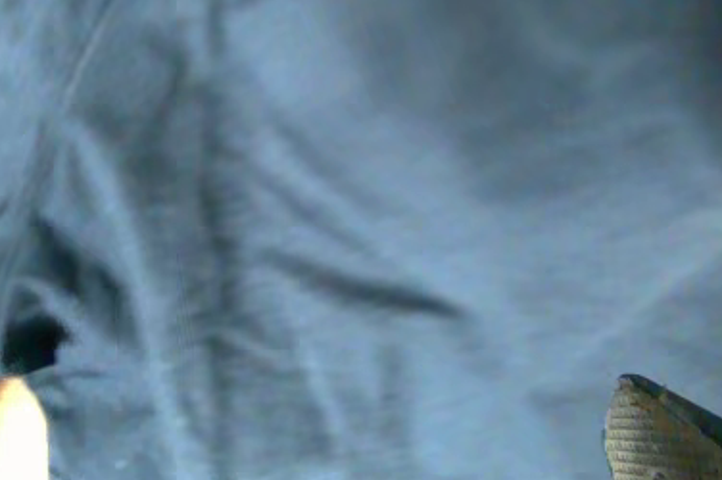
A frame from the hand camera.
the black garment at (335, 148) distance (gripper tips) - 11.5 centimetres
